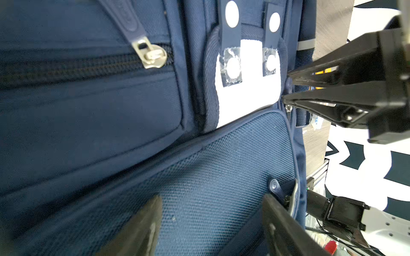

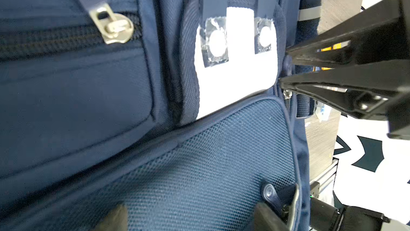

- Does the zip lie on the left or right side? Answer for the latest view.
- left
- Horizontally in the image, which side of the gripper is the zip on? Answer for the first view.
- left
